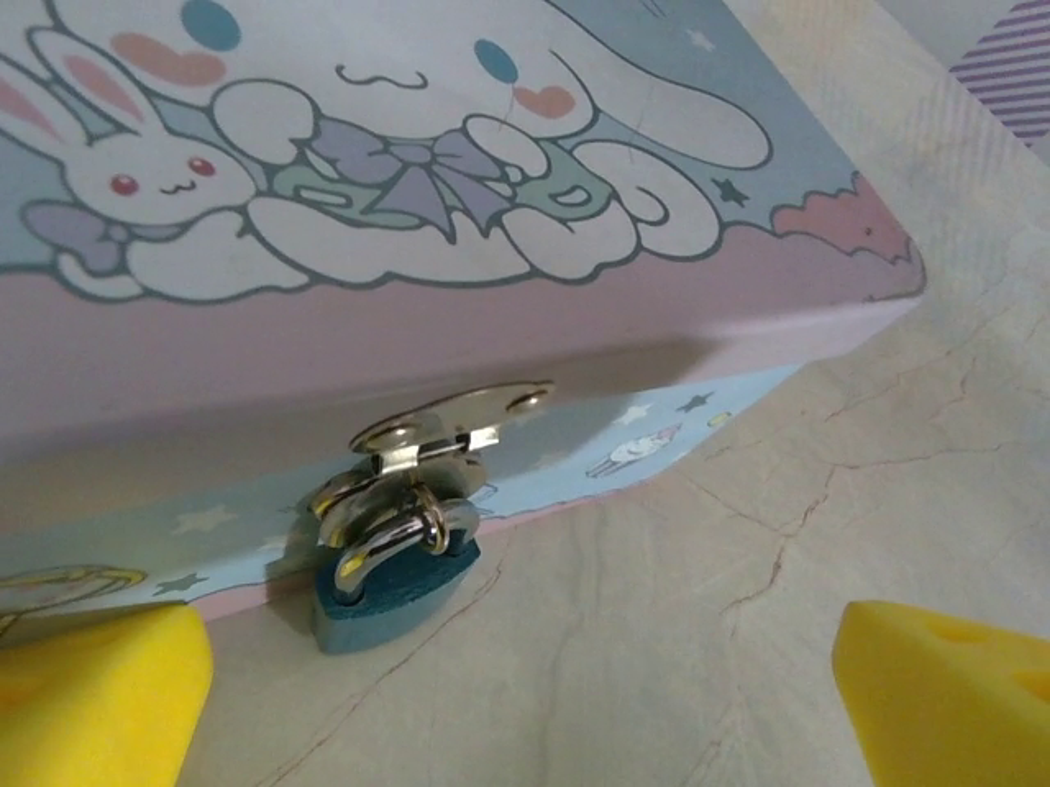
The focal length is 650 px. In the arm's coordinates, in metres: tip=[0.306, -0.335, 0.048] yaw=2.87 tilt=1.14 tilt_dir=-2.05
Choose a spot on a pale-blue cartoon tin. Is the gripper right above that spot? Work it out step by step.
Pale-blue cartoon tin: at (493, 328)
Where the gripper would land: (456, 681)
Gap right in the picture ~ -0.022 m (as if seen from straight overhead; perspective puts the point's pixel right of the landing spot)
Gap up in the picture ~ 0.017 m
Picture right, in the arm's axes = (cos(yaw), sin(yaw)) = (cos(2.87), sin(2.87)) = (-0.963, 0.268)
Picture up, in the arm's axes = (-sin(yaw), cos(yaw)) = (-0.268, -0.963)
Move = gap right * picture right + gap up * picture up = -0.022 * (-0.963, 0.268) + 0.017 * (-0.268, -0.963) = (0.017, -0.022) m
Goal = tip + move = (0.306, -0.335) + (0.017, -0.022) = (0.323, -0.357) m
Distance to move = sqrt(0.017**2 + (-0.022)**2) = 0.028 m
Lined up (within 0.02 m)? 0.028 >= 0.02, so no
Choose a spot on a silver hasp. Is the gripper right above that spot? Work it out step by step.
Silver hasp: at (451, 423)
Where the gripper would land: (456, 681)
Gap right in the picture ~ -0.022 m
Gap up in the picture ~ 0.013 m
Picture right, in the arm's axes = (cos(yaw), sin(yaw)) = (cos(2.87), sin(2.87)) = (-0.963, 0.268)
Picture up, in the arm's axes = (-sin(yaw), cos(yaw)) = (-0.268, -0.963)
Move = gap right * picture right + gap up * picture up = -0.022 * (-0.963, 0.268) + 0.013 * (-0.268, -0.963) = (0.018, -0.018) m
Goal = tip + move = (0.306, -0.335) + (0.018, -0.018) = (0.324, -0.353) m
Distance to move = sqrt(0.018**2 + (-0.018)**2) = 0.025 m
Lined up (within 0.02 m)? 0.025 >= 0.02, so no
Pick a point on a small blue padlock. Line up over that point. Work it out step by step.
Small blue padlock: at (394, 589)
Where the gripper would land: (456, 681)
Gap right in the picture ~ -0.018 m
Gap up in the picture ~ 0.006 m
Picture right, in the arm's axes = (cos(yaw), sin(yaw)) = (cos(2.87), sin(2.87)) = (-0.963, 0.268)
Picture up, in the arm's axes = (-sin(yaw), cos(yaw)) = (-0.268, -0.963)
Move = gap right * picture right + gap up * picture up = -0.018 * (-0.963, 0.268) + 0.006 * (-0.268, -0.963) = (0.016, -0.011) m
Goal = tip + move = (0.306, -0.335) + (0.016, -0.011) = (0.322, -0.346) m
Distance to move = sqrt(0.016**2 + (-0.011)**2) = 0.019 m
Lined up already (within 0.02 m)? 0.019 < 0.02, so yes
